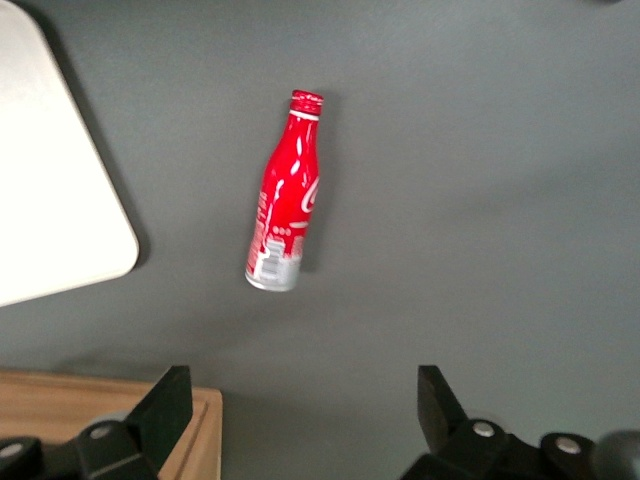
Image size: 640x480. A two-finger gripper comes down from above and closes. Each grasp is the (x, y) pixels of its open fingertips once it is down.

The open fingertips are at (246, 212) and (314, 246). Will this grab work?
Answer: Yes

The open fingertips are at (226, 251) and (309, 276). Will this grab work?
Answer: No

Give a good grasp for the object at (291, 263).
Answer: [[251, 183], [325, 200]]

